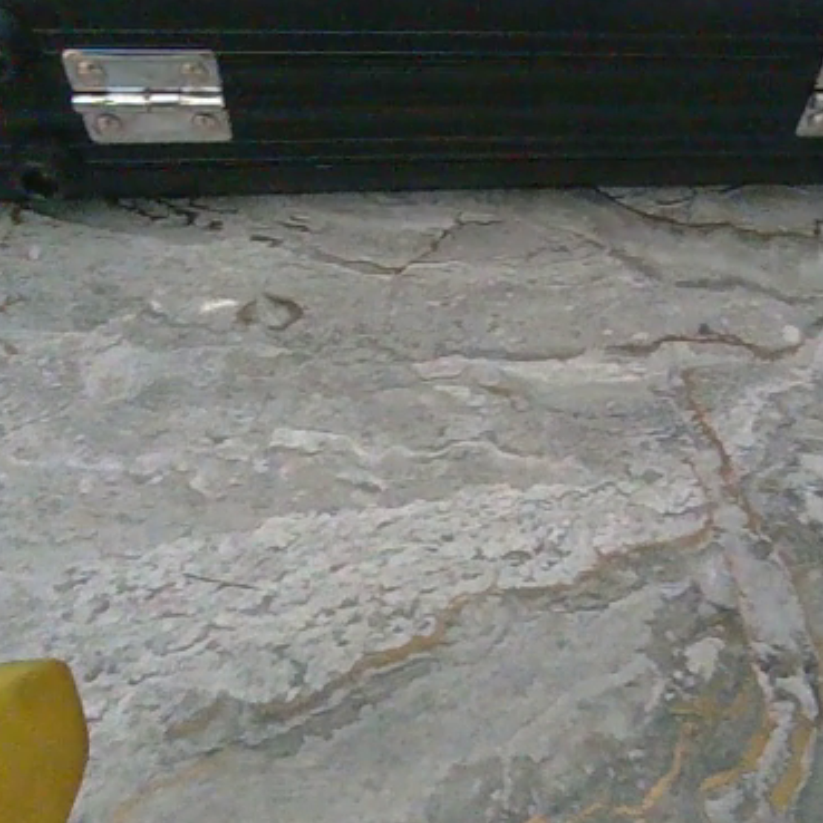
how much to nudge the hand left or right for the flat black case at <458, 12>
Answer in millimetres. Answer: 11 mm to the left
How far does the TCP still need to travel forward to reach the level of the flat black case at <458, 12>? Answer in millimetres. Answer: roughly 132 mm
